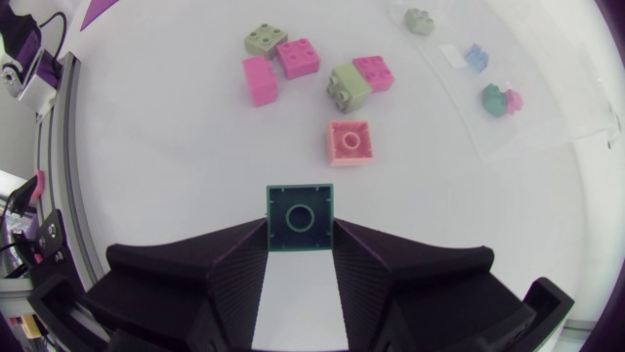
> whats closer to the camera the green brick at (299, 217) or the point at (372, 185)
the green brick at (299, 217)
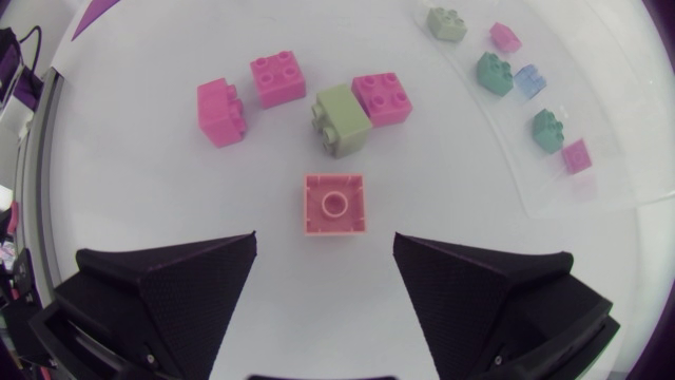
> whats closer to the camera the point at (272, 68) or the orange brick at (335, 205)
the orange brick at (335, 205)
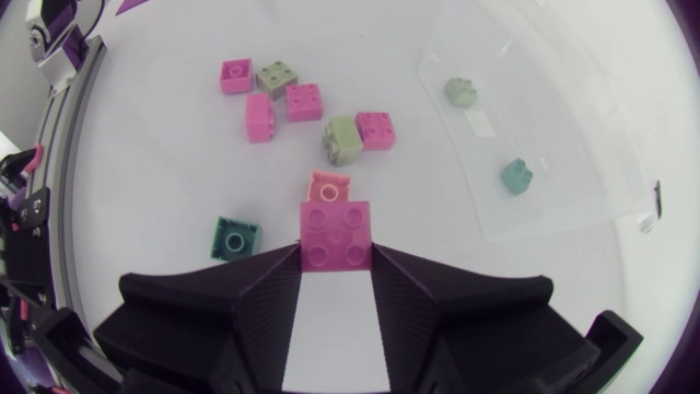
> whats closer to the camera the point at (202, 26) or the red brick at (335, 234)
the red brick at (335, 234)
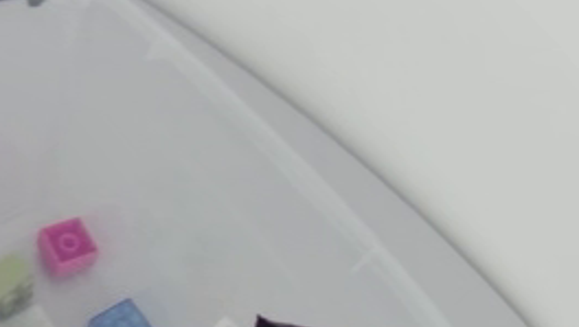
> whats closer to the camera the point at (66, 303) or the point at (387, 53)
the point at (66, 303)
